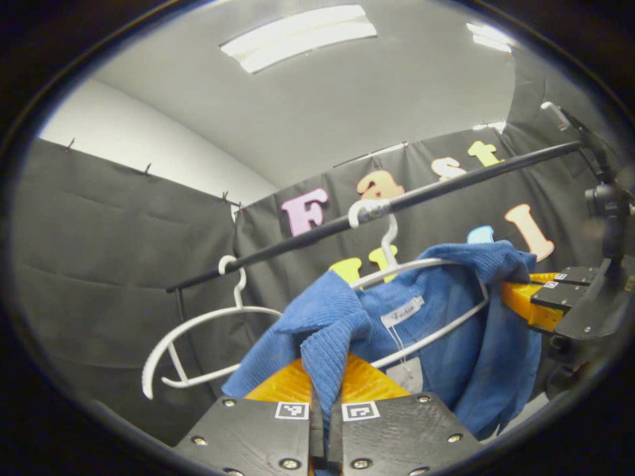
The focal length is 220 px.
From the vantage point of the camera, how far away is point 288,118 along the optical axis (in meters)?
2.08

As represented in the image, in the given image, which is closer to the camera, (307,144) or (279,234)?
(279,234)

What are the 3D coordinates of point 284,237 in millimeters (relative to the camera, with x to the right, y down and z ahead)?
(-186, -6, 1164)

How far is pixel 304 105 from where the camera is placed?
75.44 inches

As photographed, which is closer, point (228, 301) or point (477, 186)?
point (477, 186)

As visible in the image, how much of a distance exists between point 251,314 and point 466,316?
3.279 feet

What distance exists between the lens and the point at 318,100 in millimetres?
1855

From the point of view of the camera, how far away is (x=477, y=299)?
0.19 metres

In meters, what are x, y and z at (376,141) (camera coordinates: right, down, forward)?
(0.778, -1.462, 2.478)

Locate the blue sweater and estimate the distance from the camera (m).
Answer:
(428,326), 0.199 m

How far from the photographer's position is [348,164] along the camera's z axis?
125.3 centimetres

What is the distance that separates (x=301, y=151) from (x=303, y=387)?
9.646 ft

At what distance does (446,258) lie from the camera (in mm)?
223

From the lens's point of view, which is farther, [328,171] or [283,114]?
[283,114]

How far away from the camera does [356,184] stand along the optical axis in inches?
45.59

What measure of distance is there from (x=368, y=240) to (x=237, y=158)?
248.5 cm

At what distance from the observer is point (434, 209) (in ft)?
2.86

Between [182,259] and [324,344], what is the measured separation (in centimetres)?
102.8
